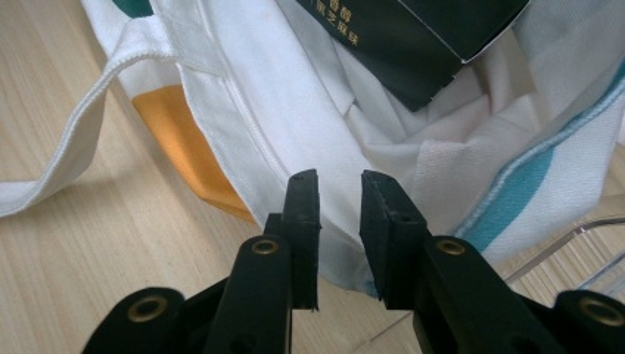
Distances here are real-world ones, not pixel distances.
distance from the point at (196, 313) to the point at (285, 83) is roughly 4 inches
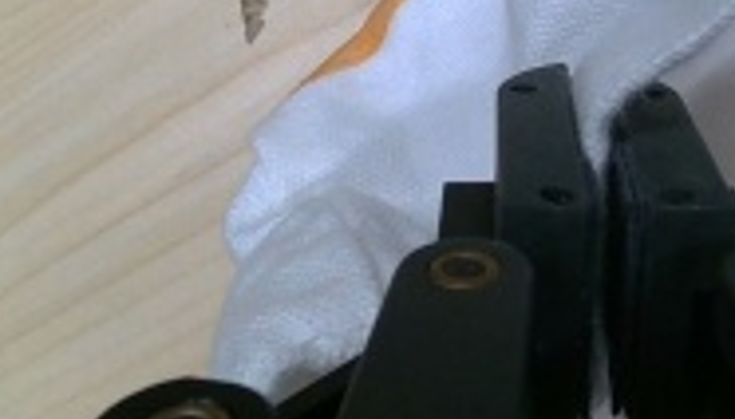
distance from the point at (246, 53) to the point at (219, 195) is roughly 1 inch
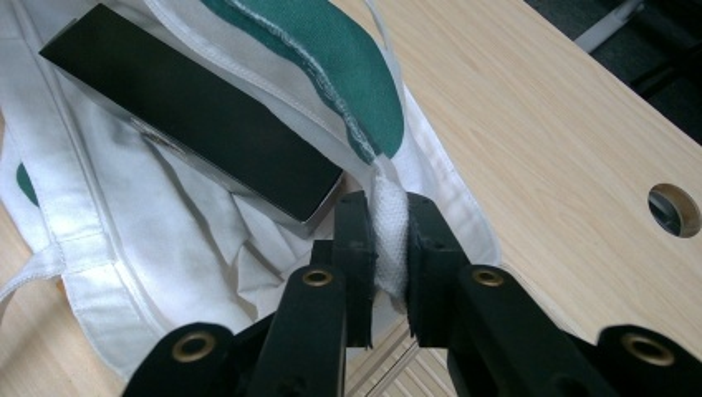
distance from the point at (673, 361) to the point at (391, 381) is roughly 8 inches
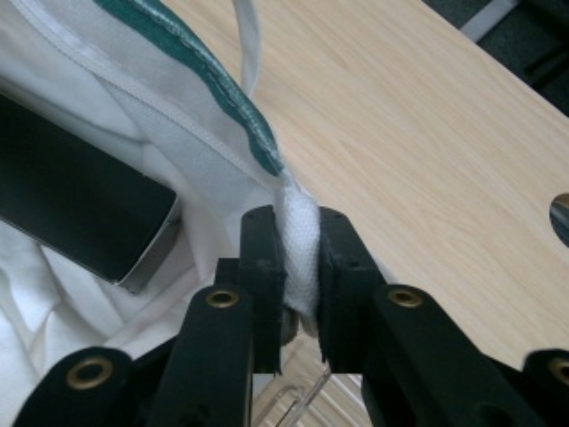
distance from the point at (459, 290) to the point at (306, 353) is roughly 4 inches
